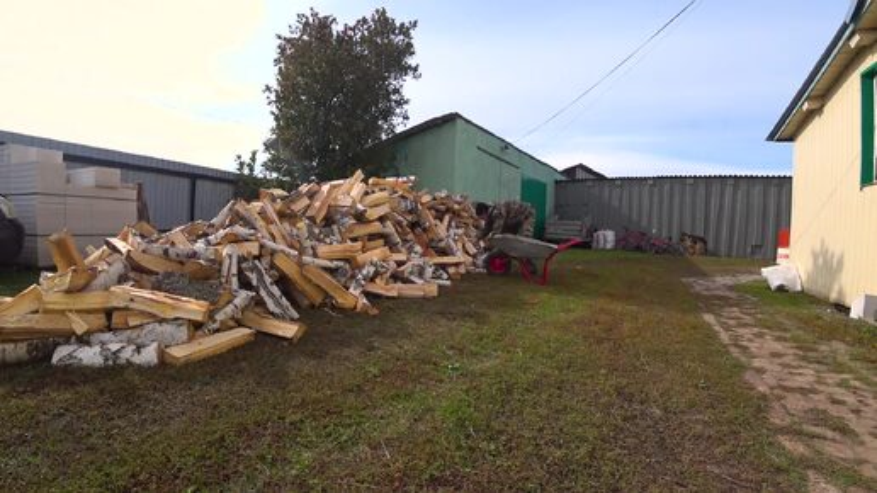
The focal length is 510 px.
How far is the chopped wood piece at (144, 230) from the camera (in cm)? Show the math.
Edges: (135, 222), (155, 237)
Real size ≈ 30.9 cm
Size in the image = √((155 − 135)² + (237 − 222)²) = 25 px
Depth = focal length × real size ÷ size in the image = 510 × 30.9 ÷ 25 = 630.4 cm
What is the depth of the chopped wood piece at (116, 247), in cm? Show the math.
Edges: (104, 238), (131, 250)
Real size ≈ 31.3 cm
Size in the image = √((131 − 104)² + (250 − 238)²) = 30 px
Depth = focal length × real size ÷ size in the image = 510 × 31.3 ÷ 30 = 532.1 cm
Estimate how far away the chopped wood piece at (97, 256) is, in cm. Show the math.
Edges: (87, 251), (110, 251)
Real size ≈ 25.0 cm
Size in the image = 110 − 87 = 23 px
Depth = focal length × real size ÷ size in the image = 510 × 25.0 ÷ 23 = 554.3 cm
